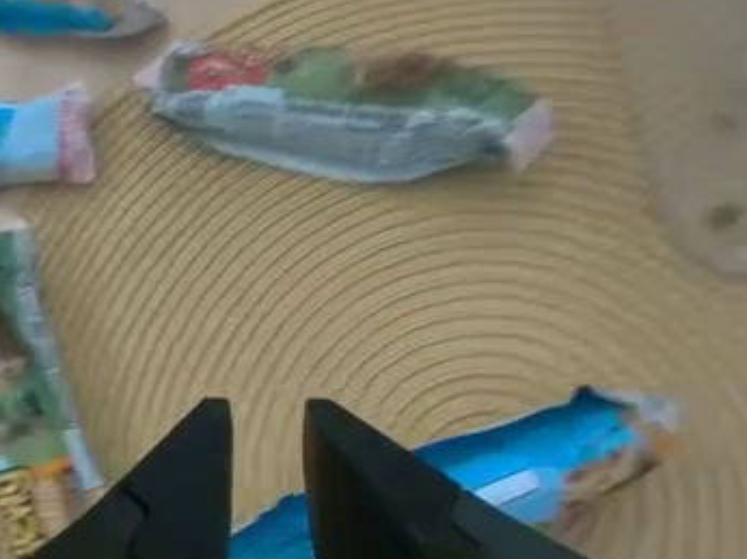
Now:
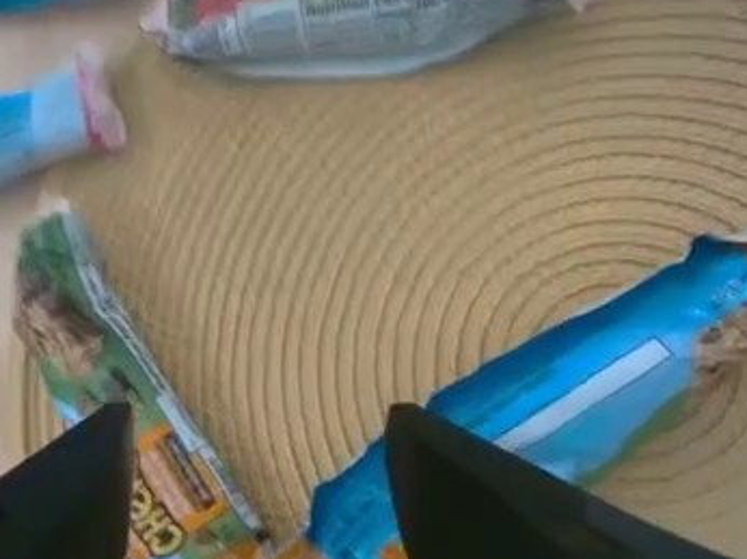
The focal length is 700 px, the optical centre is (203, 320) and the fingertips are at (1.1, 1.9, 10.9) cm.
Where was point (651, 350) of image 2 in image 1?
[526, 477]
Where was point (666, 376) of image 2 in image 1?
[534, 503]
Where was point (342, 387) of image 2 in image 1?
[245, 455]
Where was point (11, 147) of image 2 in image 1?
out of view
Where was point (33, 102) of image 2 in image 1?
[13, 121]
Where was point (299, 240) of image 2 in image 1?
[233, 309]
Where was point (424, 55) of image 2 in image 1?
[380, 172]
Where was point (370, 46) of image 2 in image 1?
[335, 152]
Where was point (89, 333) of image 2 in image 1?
[14, 352]
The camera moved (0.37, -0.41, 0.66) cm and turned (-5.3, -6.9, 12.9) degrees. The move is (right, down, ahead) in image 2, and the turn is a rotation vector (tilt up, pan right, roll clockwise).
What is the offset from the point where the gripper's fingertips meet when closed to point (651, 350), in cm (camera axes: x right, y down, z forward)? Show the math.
In image 1: (526, 477)
Lens distortion: small
With the camera's turn undone = (526, 477) rotated by (5.3, 6.9, -12.9) degrees = (651, 329)
Disparity in y = 329 - 350 = -21 px
Pixels from centre = 329 - 320 = 9 px
Depth = (focal length × move down - pixels from centre × move ahead) / disparity = (700 × (-0.41) - 9 × 0.66) / (-21) = (-287 - 5.94) / (-21) = -292.94 / (-21) = 13.9 cm
Right of the camera = (x - centre x) × depth / focal length = (651 - 203) × 13.9 / 700 = 8.9 cm
Down from the camera = (y - centre y) × depth / focal length = (350 - 320) × 13.9 / 700 = 0.6 cm
From the fingertips = (right, down, depth) - fingertips = (8.9, 0.6, 13.9) - (1.1, 1.9, 10.9) = (7.8, -1.3, 3.0) cm
Would the fingertips close on that exact spot? no
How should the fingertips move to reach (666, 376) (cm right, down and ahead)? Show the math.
In image 1: (534, 503)
Lens distortion: small
With the camera's turn undone = (534, 503) rotated by (5.3, 6.9, -12.9) degrees = (665, 354)
Disparity in y = 354 - 376 = -22 px
Pixels from centre = 354 - 320 = 34 px
Depth = (focal length × move down - pixels from centre × move ahead) / disparity = (700 × (-0.41) - 34 × 0.66) / (-22) = (-287 - 22.44) / (-22) = -309.44 / (-22) = 14.1 cm
Right of the camera = (x - centre x) × depth / focal length = (666 - 203) × 14.1 / 700 = 9.3 cm
Down from the camera = (y - centre y) × depth / focal length = (376 - 320) × 14.1 / 700 = 1.1 cm
From the fingertips = (right, down, depth) - fingertips = (9.3, 1.1, 14.1) - (1.1, 1.9, 10.9) = (8.2, -0.8, 3.2) cm
Would the fingertips close on that exact spot? no
